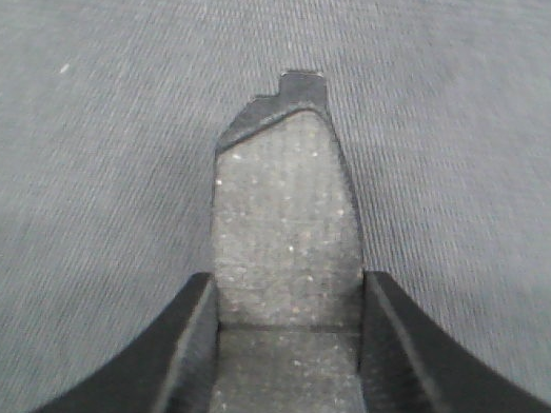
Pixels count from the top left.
1. How far is the point at (x=503, y=255) from me, looking through this camera? Answer in a sentence.
From where the picture was taken, the point at (x=503, y=255) is about 16.5 cm away.
2. In this picture, how far from the camera is the point at (x=46, y=123)? Tell me briefly.
The point at (x=46, y=123) is at a depth of 16.8 cm.
3. I'd like the distance from the camera to the point at (x=469, y=69). Tell me briefly.
The depth at the point at (x=469, y=69) is 16.1 cm.
4. Give me the range from the camera to the point at (x=192, y=332). Answer in a sentence.
The distance from the camera to the point at (x=192, y=332) is 9.1 cm.
